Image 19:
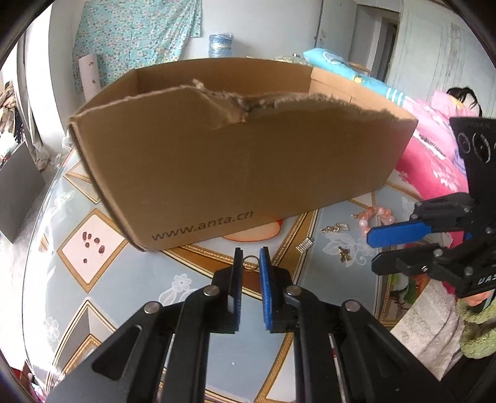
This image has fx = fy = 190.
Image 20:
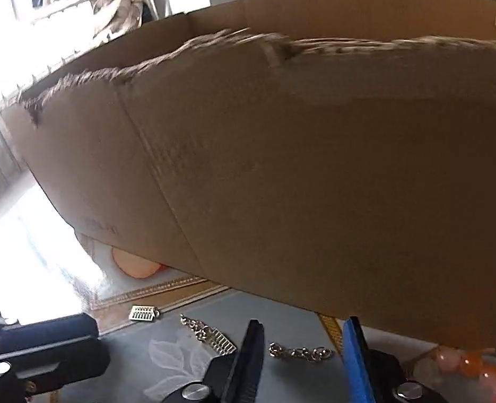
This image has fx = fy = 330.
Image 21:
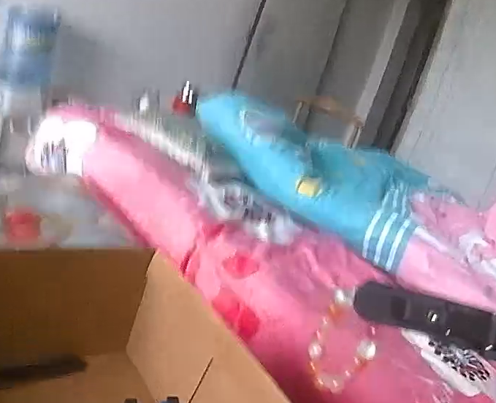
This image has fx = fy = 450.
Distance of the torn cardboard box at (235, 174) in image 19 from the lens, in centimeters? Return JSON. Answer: {"estimate_cm": 10.6}
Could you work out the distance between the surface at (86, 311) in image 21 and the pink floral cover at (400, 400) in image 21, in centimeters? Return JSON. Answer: {"estimate_cm": 33.7}
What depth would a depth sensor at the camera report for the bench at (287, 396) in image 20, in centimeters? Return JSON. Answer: {"estimate_cm": 10.5}
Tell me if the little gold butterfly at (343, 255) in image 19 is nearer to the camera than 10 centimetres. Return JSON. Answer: {"estimate": false}
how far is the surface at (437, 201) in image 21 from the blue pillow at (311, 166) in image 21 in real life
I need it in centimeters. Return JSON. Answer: {"estimate_cm": 65.6}
